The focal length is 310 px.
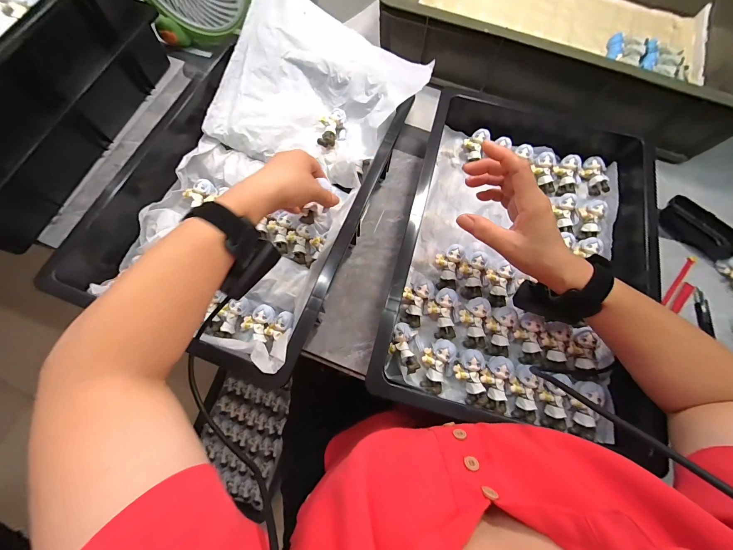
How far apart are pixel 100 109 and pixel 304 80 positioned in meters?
0.31

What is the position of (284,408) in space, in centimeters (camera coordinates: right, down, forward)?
(-11.9, 19.2, 44.8)

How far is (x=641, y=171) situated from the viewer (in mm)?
438

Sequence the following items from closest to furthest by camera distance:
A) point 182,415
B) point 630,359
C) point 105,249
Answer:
point 182,415 → point 630,359 → point 105,249

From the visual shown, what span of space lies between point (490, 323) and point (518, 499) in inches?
8.29

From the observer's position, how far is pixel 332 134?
1.508 ft

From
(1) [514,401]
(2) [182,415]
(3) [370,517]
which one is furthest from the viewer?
(1) [514,401]

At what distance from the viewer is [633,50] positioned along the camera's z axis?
56.6 centimetres

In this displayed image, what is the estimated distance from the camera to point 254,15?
464 millimetres

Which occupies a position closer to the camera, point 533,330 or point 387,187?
point 533,330

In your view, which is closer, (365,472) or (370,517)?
(370,517)

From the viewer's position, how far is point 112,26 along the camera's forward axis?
17.56 inches

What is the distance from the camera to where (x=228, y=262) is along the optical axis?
267mm

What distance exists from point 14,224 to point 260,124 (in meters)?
0.36

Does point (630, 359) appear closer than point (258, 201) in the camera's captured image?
No

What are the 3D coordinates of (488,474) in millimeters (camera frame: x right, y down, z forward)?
(94, 155, 241)

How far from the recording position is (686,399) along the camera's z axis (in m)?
0.28

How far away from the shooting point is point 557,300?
33.2 cm

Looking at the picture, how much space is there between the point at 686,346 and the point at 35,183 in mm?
778

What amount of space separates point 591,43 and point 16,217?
0.99 meters

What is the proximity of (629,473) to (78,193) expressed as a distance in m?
0.74

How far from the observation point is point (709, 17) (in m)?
0.55

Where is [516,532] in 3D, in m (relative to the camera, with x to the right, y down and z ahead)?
(0.101, 0.173, 0.210)
